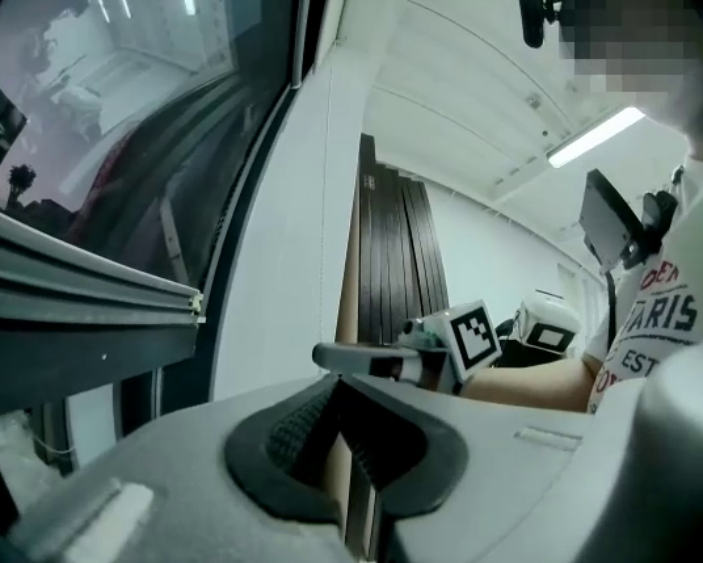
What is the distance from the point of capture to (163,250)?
20.9 centimetres

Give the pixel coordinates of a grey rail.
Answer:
(43, 289)

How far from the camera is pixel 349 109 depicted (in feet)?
1.920

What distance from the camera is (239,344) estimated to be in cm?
36.7

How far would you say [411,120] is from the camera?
4.882 ft

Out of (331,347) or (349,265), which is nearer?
(331,347)

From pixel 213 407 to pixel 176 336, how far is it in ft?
0.996

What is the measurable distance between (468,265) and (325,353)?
225.7 cm

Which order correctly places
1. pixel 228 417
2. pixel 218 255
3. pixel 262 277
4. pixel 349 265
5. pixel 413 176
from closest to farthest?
pixel 228 417 < pixel 218 255 < pixel 262 277 < pixel 349 265 < pixel 413 176

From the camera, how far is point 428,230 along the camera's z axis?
0.772m

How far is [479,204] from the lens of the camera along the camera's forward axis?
2281 millimetres

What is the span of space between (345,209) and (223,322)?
39.8 cm

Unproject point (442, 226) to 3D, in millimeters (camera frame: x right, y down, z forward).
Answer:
(988, -591, 2017)

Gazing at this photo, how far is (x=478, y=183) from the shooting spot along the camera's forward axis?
2.114 meters

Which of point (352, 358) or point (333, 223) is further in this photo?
point (333, 223)

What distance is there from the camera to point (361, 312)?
0.516 m

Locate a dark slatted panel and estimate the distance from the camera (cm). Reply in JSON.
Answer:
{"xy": [398, 263], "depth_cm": 68.9}

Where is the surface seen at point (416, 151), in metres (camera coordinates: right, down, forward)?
(0.702, -1.362, 1.832)

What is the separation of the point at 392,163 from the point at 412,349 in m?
2.130
